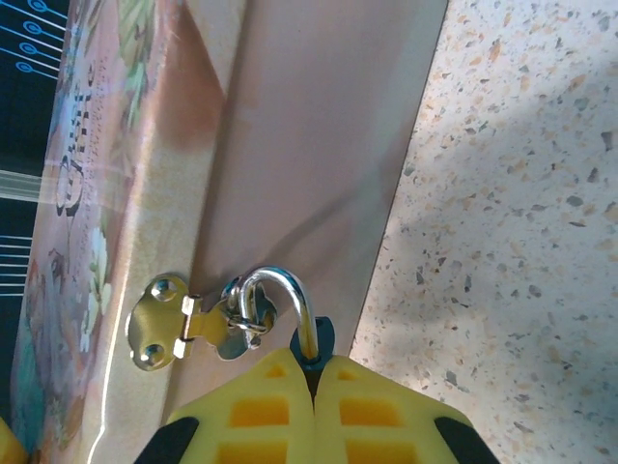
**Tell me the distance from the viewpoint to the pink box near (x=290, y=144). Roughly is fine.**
10 cm.

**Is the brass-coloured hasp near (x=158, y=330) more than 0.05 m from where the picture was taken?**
Yes.

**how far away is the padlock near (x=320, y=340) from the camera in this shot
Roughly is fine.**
9 cm.

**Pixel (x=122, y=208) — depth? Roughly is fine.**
8 cm.

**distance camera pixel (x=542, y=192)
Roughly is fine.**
10 cm.

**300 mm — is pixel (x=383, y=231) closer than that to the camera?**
Yes.

